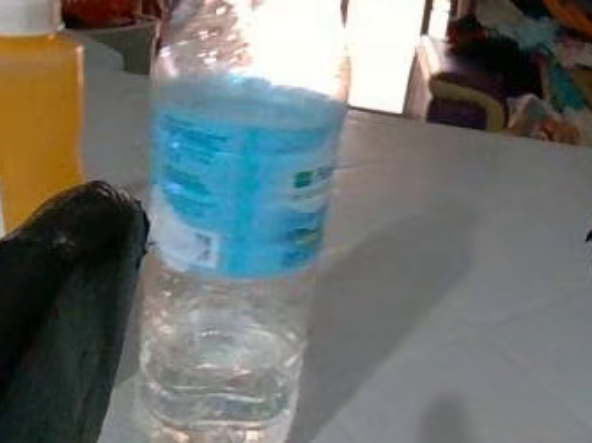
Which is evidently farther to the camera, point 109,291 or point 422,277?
point 422,277

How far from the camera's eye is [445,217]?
527mm

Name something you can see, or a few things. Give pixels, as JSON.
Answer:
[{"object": "water bottle", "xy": [241, 186]}]

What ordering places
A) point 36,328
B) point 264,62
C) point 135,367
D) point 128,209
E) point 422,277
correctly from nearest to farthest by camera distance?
1. point 36,328
2. point 128,209
3. point 264,62
4. point 135,367
5. point 422,277

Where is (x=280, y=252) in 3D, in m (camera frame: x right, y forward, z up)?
(-0.005, 0.227, -0.009)

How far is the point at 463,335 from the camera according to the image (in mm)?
387

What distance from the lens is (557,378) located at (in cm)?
36.0

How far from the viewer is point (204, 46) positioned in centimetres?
20.9

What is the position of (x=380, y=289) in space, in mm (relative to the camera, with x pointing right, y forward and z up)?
(49, 421, -39)

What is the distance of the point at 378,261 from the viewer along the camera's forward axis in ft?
1.484

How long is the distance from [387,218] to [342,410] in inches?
8.41

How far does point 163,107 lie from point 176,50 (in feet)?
0.057

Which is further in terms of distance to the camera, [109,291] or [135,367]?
[135,367]

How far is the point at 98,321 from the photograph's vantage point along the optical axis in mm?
83

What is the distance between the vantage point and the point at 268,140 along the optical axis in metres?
0.210

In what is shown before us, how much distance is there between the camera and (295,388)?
266 millimetres

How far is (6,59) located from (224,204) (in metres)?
0.080
